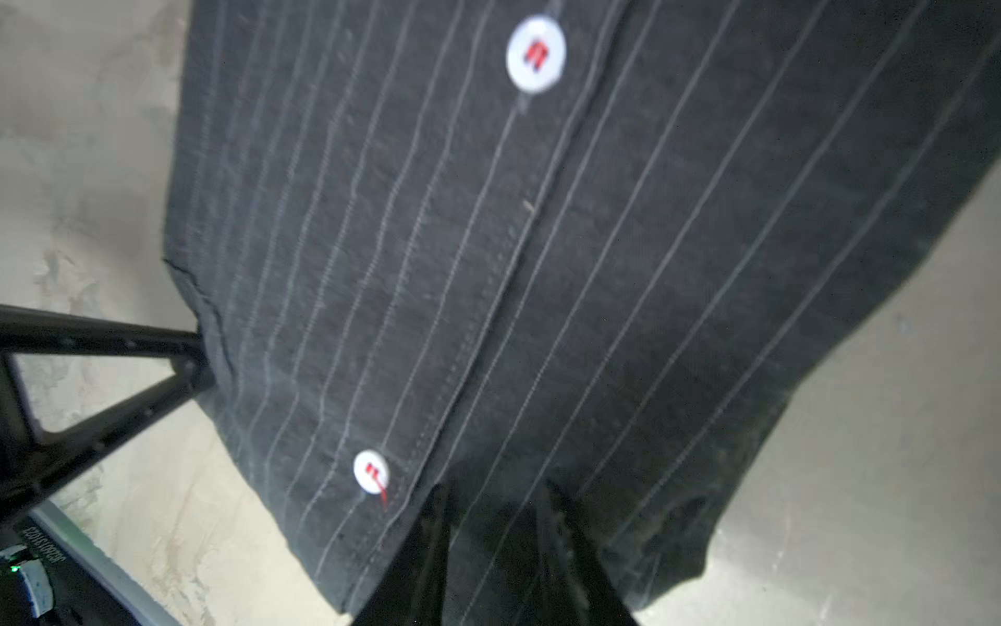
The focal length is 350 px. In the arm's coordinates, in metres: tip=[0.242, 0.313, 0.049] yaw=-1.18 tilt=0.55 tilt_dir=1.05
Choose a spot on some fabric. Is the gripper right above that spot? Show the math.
Fabric: pixel (505, 288)
Spot straight below the gripper: (508, 481)
Error right in the picture ≈ 0.004 m
Error up in the picture ≈ 0.056 m
Picture right, in the arm's axes = (cos(yaw), sin(yaw)) = (cos(-1.18), sin(-1.18)) = (0.381, -0.925)
Picture up, in the arm's axes = (-sin(yaw), cos(yaw)) = (0.925, 0.381)
Move = error right × picture right + error up × picture up = 0.004 × (0.381, -0.925) + 0.056 × (0.925, 0.381) = (0.053, 0.018) m
Target = tip + move = (0.242, 0.313) + (0.053, 0.018) = (0.295, 0.331) m
Length of the move = √(0.053² + 0.018²) = 0.056 m
Lined up (within 0.02 m)? 0.056 ≥ 0.02, so no
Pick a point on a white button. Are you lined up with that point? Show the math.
White button: pixel (537, 46)
Spot straight below the gripper: (508, 481)
Error right in the picture ≈ 0.014 m
Error up in the picture ≈ 0.107 m
Picture right, in the arm's axes = (cos(yaw), sin(yaw)) = (cos(-1.18), sin(-1.18)) = (0.381, -0.925)
Picture up, in the arm's axes = (-sin(yaw), cos(yaw)) = (0.925, 0.381)
Move = error right × picture right + error up × picture up = 0.014 × (0.381, -0.925) + 0.107 × (0.925, 0.381) = (0.104, 0.028) m
Target = tip + move = (0.242, 0.313) + (0.104, 0.028) = (0.346, 0.341) m
Length of the move = √(0.104² + 0.028²) = 0.108 m
Lined up (within 0.02 m)? 0.108 ≥ 0.02, so no
